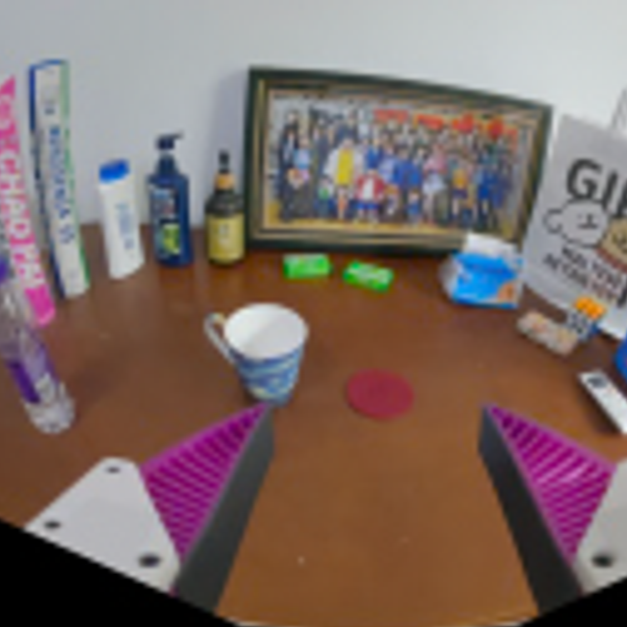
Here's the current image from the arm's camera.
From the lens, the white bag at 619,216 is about 0.58 metres away.
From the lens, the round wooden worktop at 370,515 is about 0.43 metres away.
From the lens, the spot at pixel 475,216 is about 0.84 metres away.
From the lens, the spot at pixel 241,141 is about 0.81 metres away.
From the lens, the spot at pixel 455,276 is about 0.72 metres away.
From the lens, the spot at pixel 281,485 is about 0.46 metres away.
